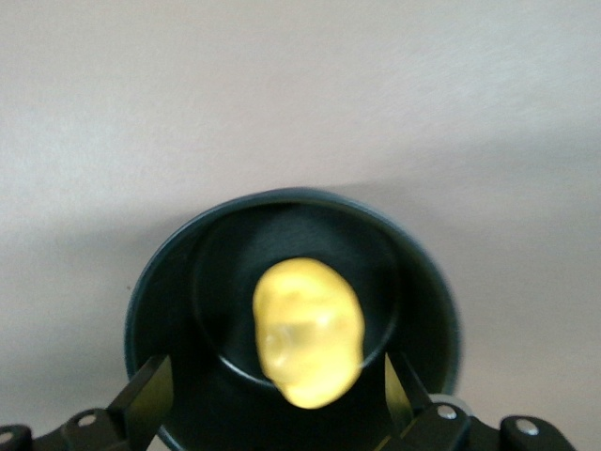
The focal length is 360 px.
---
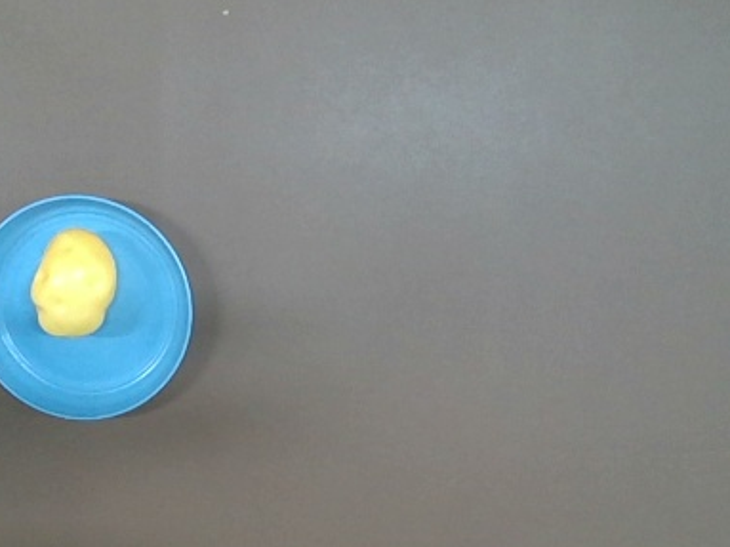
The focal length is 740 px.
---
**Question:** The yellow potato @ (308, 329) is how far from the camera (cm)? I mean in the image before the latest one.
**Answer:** Looks like 20.7 cm.

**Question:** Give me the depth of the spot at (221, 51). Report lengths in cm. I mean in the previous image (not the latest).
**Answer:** I'd estimate 23.3 cm.

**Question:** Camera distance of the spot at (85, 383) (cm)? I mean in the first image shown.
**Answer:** It's 28.3 cm away.

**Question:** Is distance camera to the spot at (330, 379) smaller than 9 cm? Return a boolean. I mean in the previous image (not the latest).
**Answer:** False

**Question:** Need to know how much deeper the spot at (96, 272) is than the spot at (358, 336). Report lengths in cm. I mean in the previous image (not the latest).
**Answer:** About 4.6 cm further away.

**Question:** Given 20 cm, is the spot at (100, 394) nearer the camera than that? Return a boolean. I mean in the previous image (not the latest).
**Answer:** False

